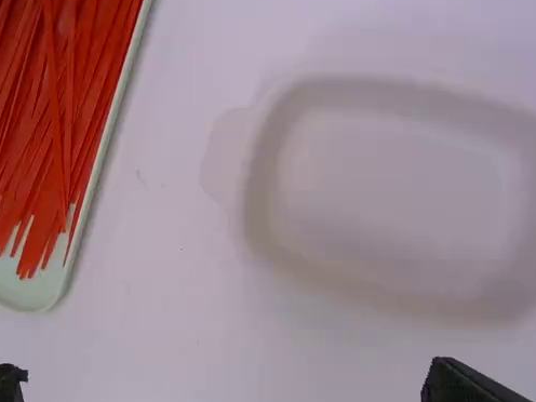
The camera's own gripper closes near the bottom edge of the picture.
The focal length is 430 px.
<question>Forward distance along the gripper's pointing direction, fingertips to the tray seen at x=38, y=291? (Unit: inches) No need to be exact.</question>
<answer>8 inches</answer>
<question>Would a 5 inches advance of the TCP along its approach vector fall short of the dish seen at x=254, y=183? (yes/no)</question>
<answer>Yes</answer>
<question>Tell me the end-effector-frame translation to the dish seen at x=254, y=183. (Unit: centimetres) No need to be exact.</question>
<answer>2 centimetres to the right, 3 centimetres down, 21 centimetres forward</answer>
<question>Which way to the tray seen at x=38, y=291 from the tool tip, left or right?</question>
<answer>Left</answer>
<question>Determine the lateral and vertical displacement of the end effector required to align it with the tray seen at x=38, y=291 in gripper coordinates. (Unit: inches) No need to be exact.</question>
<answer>6 inches to the left, 5 inches down</answer>
